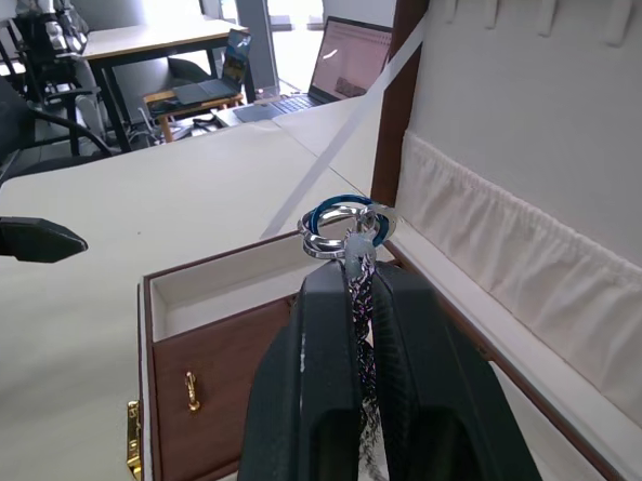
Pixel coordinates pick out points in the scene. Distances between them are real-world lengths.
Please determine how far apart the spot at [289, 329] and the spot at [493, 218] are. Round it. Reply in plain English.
The distance is about 0.18 m.
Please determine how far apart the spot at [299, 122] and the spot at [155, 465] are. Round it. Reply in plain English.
The distance is about 0.58 m.
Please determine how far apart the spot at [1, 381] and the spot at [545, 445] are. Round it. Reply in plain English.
The distance is about 0.34 m.
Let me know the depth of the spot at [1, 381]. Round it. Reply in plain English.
It's roughly 0.29 m from the lens.
